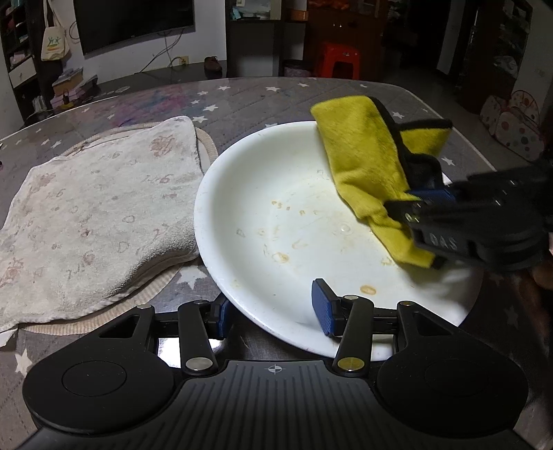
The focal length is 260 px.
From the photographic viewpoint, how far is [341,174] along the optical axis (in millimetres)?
228

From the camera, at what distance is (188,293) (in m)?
0.17

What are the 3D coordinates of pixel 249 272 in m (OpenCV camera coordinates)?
(-0.016, 0.028, 0.159)

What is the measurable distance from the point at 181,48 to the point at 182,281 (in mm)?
2304

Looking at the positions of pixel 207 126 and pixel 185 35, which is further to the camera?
pixel 185 35

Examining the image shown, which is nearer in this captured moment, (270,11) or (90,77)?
(270,11)

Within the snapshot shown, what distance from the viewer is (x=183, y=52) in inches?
68.39

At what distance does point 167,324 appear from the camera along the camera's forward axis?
0.09 m

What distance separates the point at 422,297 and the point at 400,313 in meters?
0.10

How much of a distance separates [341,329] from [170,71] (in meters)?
2.25

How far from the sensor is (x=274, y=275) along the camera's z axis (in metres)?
0.18

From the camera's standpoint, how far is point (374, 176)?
0.683 ft

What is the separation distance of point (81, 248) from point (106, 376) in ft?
0.66

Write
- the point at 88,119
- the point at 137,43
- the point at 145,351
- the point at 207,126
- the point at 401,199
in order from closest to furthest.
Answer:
1. the point at 145,351
2. the point at 401,199
3. the point at 207,126
4. the point at 88,119
5. the point at 137,43

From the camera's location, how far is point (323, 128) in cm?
22.4

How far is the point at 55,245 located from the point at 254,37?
2122mm

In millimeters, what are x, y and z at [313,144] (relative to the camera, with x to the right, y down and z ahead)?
(40, -86, 254)

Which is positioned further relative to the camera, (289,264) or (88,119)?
(88,119)

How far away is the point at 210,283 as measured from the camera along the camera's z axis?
0.18 m

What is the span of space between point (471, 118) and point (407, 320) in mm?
3655

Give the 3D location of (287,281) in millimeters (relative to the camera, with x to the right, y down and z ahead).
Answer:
(9, 37, 173)

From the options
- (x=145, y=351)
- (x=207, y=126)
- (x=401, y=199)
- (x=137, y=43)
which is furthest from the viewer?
(x=137, y=43)

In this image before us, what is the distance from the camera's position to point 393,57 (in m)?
3.08
